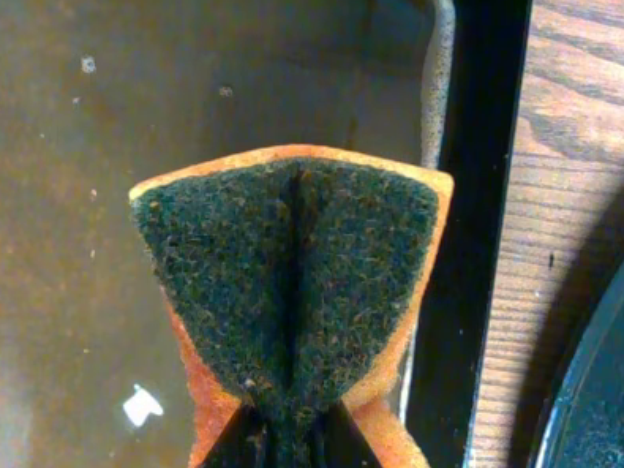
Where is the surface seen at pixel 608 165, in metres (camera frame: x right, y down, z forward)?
(0.102, -0.024, 0.180)

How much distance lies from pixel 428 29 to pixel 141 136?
97mm

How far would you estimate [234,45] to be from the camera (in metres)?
0.159

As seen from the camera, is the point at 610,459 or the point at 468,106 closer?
the point at 468,106

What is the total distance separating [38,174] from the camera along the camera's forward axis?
157 millimetres

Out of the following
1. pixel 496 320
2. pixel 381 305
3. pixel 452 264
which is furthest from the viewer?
pixel 496 320

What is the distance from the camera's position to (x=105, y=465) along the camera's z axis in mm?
167

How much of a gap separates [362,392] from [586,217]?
0.434 feet

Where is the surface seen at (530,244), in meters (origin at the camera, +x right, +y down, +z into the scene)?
(0.075, 0.004, 0.179)

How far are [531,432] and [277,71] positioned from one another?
0.502 ft

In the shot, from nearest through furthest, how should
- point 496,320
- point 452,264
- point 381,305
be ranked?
point 381,305
point 452,264
point 496,320

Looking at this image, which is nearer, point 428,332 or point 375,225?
point 375,225

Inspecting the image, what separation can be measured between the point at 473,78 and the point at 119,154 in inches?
4.36

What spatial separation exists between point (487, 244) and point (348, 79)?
67 millimetres

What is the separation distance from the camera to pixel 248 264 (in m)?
0.089

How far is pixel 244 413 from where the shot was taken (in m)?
0.080

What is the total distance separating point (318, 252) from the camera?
9.1 cm

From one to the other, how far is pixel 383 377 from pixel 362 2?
0.399 ft

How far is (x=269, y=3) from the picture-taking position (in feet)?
0.522

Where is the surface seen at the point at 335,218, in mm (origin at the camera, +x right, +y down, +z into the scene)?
(4, -3, 93)

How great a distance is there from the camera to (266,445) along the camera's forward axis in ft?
0.240

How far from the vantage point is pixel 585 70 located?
17.7cm
